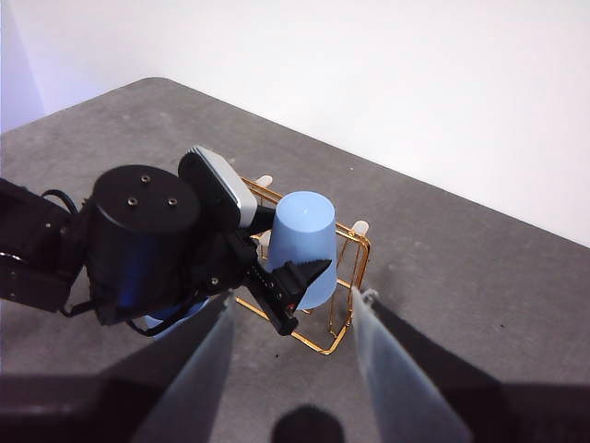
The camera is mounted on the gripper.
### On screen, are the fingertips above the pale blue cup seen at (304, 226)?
no

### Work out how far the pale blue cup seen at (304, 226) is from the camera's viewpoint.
approx. 13.2 inches

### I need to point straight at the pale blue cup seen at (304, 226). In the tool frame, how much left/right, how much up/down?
0.1 inches right and 2.1 inches down

